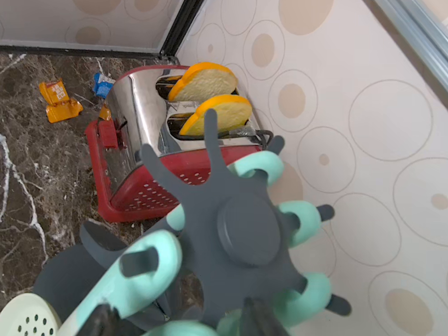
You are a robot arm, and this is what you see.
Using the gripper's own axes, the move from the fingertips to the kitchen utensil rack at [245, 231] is 2cm to the right, 1cm up and 3cm forward.
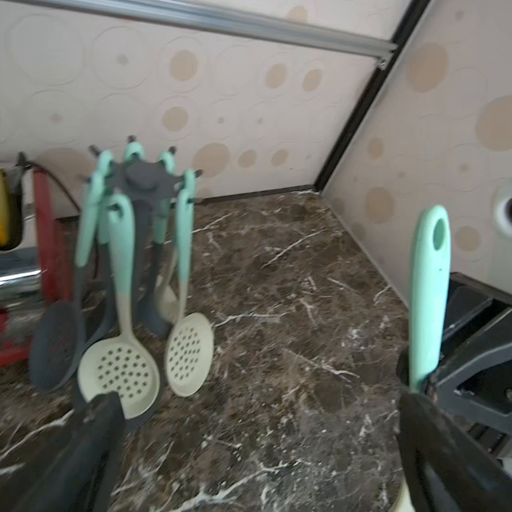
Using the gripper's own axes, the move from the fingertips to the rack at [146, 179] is 9cm to the left, 0cm up and 19cm forward.
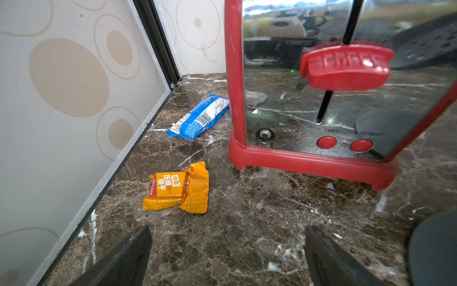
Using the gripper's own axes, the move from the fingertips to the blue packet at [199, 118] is 5cm to the left, 0cm up and 19cm forward.
